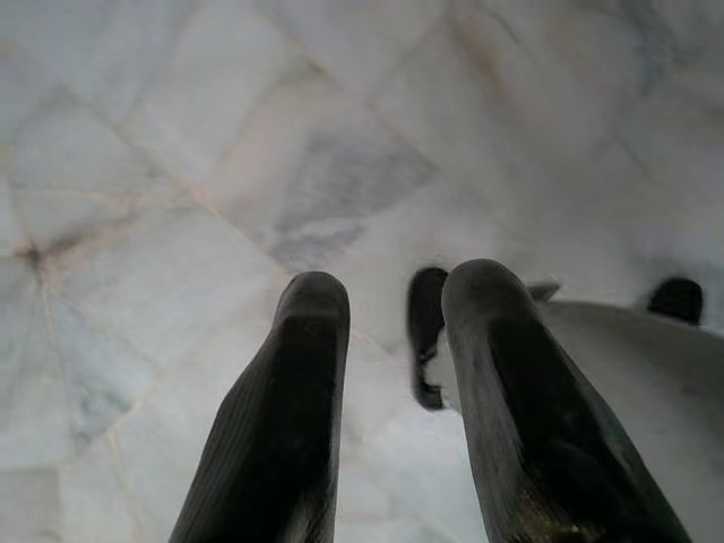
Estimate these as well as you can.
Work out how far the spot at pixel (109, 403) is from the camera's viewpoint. 681 millimeters
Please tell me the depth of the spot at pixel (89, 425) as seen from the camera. 685 millimeters
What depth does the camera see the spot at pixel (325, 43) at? 638 millimeters
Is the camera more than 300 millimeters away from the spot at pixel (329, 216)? Yes
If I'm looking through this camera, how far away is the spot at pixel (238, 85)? 646 millimeters
